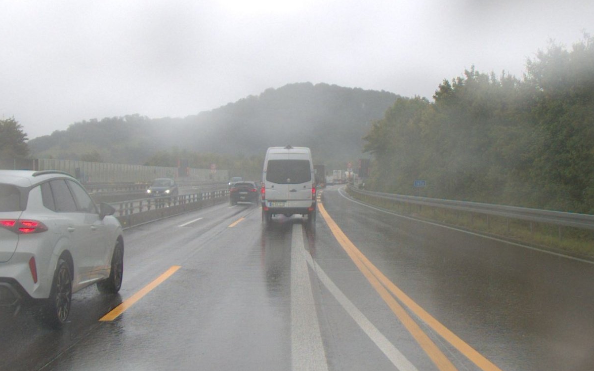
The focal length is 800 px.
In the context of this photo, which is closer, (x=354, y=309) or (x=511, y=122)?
(x=354, y=309)

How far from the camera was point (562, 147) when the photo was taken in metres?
28.3

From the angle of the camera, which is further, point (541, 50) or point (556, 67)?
point (541, 50)

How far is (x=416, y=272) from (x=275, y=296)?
11.1m

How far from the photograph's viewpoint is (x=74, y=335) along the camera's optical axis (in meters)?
7.48

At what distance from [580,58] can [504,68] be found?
43.4 feet

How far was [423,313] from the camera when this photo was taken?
9167mm

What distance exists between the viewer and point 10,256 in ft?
23.1

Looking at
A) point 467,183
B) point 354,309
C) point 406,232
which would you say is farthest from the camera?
point 467,183

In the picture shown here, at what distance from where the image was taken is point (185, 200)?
38264 millimetres

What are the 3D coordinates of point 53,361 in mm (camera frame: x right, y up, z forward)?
(-2135, -1466, 7005)

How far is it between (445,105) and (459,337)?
39181mm

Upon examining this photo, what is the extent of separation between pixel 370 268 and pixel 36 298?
759cm

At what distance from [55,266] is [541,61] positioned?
29.3 metres

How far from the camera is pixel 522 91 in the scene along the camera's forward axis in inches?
1281

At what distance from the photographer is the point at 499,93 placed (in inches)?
1517

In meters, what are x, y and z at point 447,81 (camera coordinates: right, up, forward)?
(8.47, 5.55, 44.77)

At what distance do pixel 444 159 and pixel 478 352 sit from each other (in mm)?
42051

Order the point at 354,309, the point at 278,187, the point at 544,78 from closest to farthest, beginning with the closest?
the point at 354,309, the point at 278,187, the point at 544,78

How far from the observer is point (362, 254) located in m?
16.2

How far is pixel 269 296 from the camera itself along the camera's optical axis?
27.8 m

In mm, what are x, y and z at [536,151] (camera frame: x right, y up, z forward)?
(9520, 1277, 31670)
